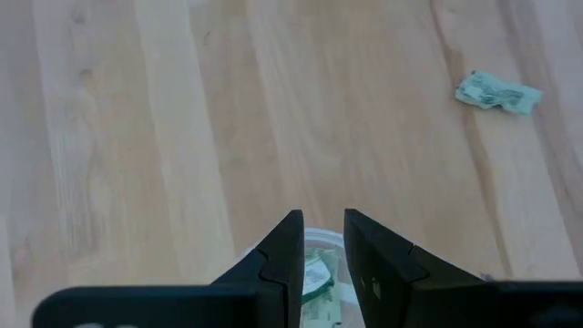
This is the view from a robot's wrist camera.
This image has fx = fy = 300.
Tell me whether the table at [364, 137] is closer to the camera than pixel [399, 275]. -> no
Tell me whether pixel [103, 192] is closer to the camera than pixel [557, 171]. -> no
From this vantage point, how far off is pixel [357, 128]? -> 222mm
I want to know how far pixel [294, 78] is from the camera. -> 230mm
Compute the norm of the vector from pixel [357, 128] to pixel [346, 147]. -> 16mm
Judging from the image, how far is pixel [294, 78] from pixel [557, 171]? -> 200mm
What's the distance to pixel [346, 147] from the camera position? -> 221mm
